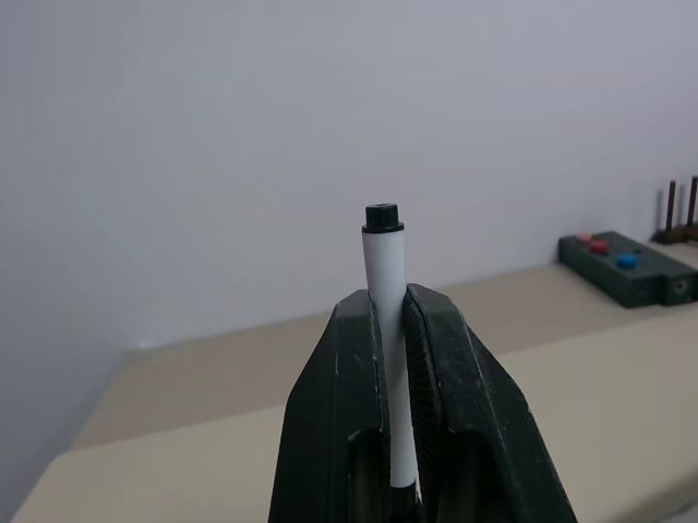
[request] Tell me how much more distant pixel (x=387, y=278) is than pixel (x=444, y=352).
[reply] 2.3 cm, approximately.
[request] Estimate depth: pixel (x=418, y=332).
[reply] Roughly 7.8 cm from the viewpoint.
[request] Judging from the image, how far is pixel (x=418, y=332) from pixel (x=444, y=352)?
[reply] 0.9 cm
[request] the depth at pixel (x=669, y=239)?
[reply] Roughly 64.9 cm from the viewpoint.
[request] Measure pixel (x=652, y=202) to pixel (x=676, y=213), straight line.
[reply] Best guess: 5.0 cm.
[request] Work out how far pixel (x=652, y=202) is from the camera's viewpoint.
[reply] 64.9 cm, roughly.
